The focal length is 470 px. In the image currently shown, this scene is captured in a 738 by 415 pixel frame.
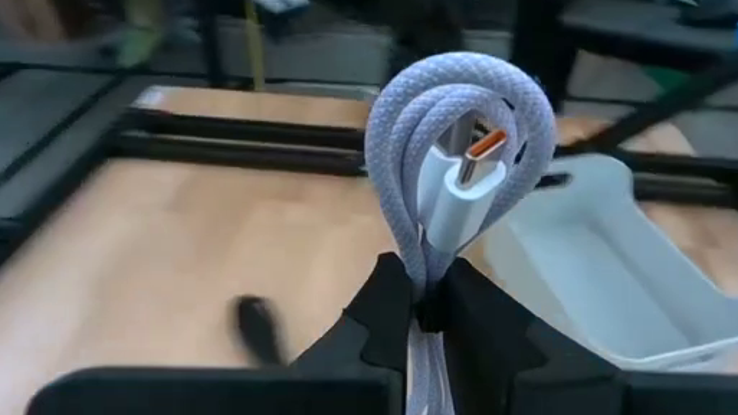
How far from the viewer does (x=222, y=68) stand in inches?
86.28

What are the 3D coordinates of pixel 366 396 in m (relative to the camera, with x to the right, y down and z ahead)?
(0.000, 0.014, 0.035)

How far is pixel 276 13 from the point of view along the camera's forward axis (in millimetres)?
309

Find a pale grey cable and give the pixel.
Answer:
(459, 150)

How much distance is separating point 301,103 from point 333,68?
1.95 meters

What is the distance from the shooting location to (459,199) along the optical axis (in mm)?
86

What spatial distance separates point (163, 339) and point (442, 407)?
0.33 metres

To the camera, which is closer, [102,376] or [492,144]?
[102,376]

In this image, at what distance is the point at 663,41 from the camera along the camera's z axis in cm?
70.1

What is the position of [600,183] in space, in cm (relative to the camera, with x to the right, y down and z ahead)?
(21.5, -2.2, 42.5)

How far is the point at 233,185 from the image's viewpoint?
520 mm

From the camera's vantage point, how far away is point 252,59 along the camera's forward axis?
2.61 meters

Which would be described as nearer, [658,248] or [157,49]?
[658,248]

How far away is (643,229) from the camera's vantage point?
0.40m

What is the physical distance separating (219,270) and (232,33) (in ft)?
9.07

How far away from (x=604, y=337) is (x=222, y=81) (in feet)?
7.17

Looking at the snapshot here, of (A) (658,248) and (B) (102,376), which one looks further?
(A) (658,248)

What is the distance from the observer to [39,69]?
2.68m
